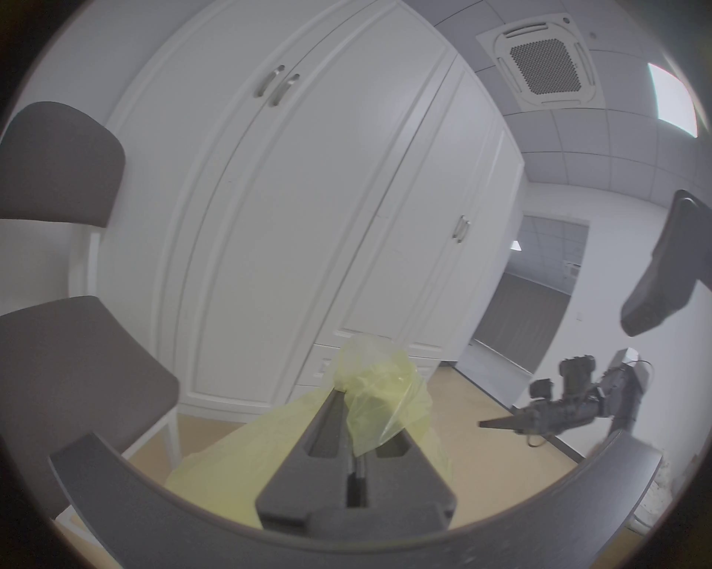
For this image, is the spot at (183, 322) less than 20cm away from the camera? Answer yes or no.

No

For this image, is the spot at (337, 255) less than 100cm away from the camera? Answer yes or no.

Yes

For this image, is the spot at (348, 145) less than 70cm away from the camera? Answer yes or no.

Yes

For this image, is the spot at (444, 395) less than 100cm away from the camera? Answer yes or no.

No

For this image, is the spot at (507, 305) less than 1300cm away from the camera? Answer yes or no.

Yes

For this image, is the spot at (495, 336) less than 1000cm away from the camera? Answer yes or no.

Yes

